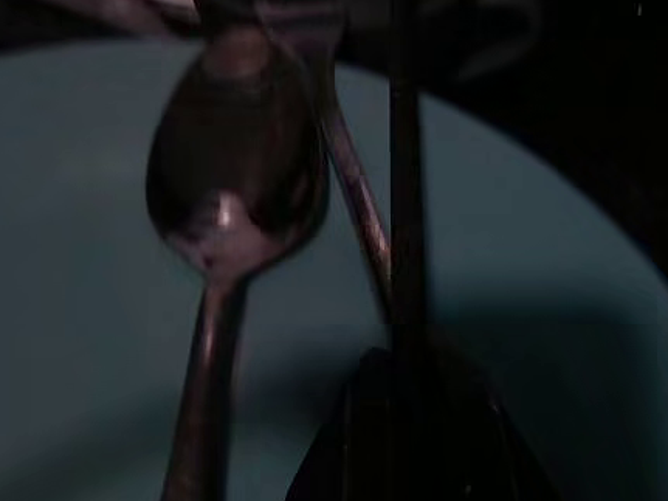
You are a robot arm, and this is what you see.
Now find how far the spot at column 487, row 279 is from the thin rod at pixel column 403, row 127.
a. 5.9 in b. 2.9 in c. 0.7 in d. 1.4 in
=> d
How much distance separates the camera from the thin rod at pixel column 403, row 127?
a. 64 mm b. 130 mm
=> b
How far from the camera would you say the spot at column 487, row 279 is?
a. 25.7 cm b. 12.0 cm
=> b
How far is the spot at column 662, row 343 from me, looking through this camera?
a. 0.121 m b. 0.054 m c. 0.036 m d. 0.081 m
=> a
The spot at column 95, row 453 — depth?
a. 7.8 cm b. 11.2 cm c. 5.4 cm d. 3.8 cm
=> b
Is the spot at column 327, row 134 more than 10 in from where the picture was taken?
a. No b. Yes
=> a
